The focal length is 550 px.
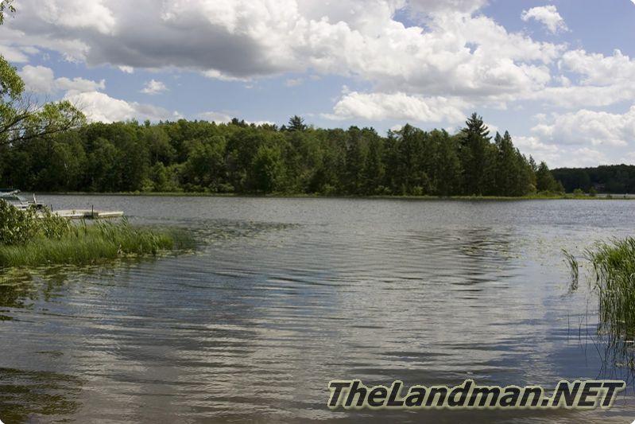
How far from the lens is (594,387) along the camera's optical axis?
8102 mm

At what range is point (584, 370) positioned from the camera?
29.1 ft

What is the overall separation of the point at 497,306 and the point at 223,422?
921 cm

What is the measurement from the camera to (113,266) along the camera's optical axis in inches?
770

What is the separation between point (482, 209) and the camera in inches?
2963

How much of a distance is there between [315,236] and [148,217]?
21489 mm

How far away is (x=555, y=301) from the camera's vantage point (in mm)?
14555

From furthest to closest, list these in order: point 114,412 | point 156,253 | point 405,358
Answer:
point 156,253, point 405,358, point 114,412

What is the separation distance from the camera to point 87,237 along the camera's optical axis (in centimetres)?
2184

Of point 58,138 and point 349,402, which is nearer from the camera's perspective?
point 349,402

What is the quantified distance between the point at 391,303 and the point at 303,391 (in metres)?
6.69

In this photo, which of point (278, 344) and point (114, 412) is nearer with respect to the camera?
point (114, 412)

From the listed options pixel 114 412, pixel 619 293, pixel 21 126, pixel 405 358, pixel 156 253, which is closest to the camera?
pixel 114 412

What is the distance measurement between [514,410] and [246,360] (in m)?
4.16

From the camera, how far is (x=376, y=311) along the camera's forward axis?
42.7ft

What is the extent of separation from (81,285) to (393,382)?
10.9 meters

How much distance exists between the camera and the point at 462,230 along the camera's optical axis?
1619 inches

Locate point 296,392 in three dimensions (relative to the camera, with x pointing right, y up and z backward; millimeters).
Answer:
(-298, -2508, -7594)

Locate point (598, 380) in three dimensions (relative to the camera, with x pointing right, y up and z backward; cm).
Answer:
(432, -259, -839)

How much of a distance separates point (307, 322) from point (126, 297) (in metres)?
5.29

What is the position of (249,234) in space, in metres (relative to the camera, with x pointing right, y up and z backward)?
(-4.34, -1.41, -34.66)

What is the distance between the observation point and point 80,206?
2751 inches

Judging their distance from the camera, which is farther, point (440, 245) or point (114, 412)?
point (440, 245)
